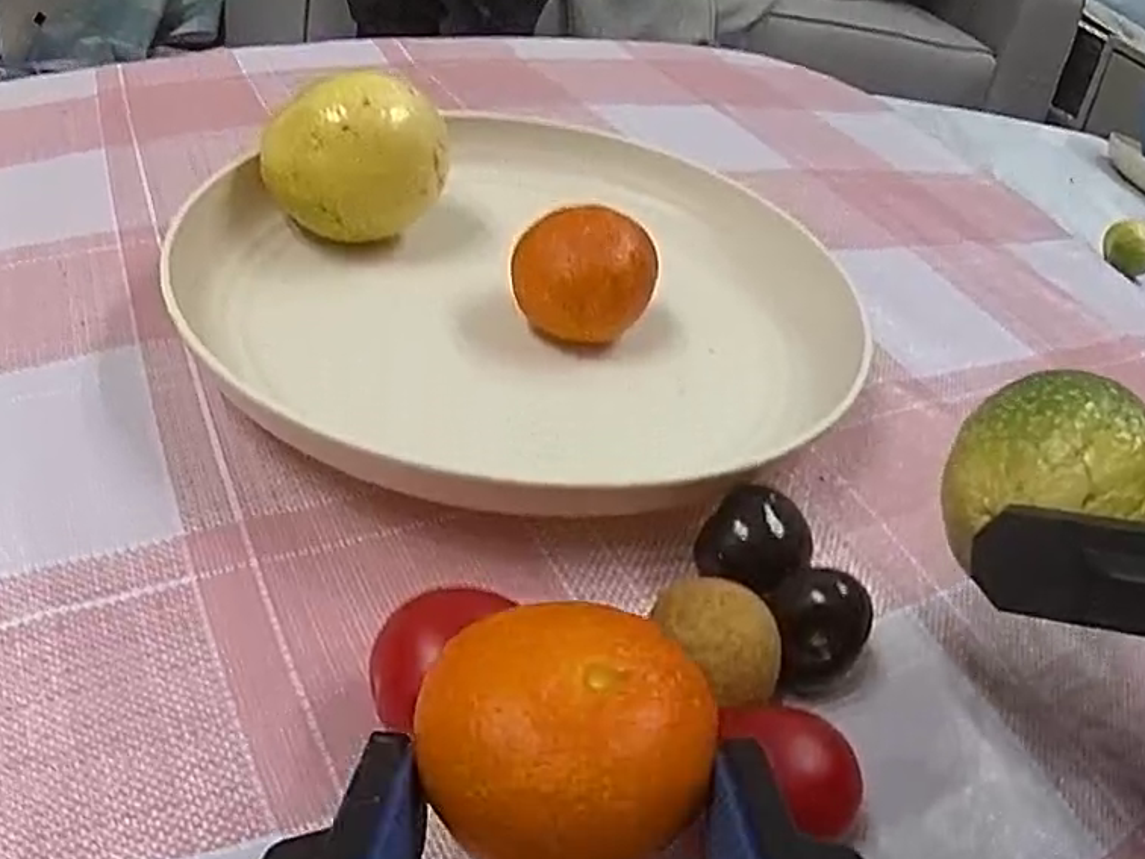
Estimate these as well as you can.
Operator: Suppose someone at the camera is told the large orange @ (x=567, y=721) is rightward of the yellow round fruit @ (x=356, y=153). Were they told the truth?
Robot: yes
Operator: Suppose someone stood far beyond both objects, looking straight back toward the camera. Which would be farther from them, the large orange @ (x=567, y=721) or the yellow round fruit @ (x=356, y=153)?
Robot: the large orange
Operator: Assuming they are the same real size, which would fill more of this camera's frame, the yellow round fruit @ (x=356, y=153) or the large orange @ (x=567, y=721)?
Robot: the large orange
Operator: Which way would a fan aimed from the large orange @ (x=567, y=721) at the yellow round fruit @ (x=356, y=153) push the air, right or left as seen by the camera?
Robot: left
